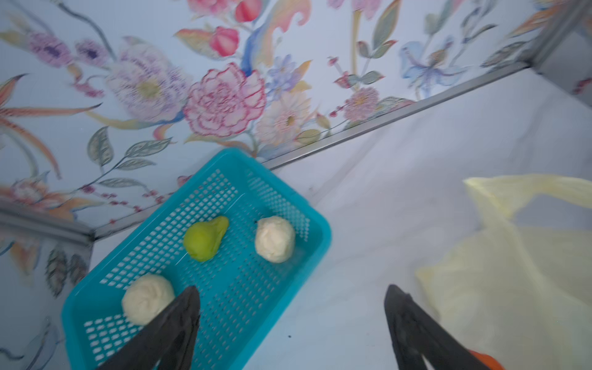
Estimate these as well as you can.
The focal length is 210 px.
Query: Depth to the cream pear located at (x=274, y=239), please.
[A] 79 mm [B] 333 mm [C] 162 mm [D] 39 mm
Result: B
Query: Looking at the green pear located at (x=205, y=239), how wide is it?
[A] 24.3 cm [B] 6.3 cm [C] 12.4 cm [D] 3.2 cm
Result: B
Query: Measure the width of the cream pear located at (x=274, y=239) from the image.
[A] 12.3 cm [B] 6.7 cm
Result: B
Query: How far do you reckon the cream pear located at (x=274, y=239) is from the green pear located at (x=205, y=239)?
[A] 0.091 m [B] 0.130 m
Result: B
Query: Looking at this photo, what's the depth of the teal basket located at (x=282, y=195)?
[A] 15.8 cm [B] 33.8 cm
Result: B
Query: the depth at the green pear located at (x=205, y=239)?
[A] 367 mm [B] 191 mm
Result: A
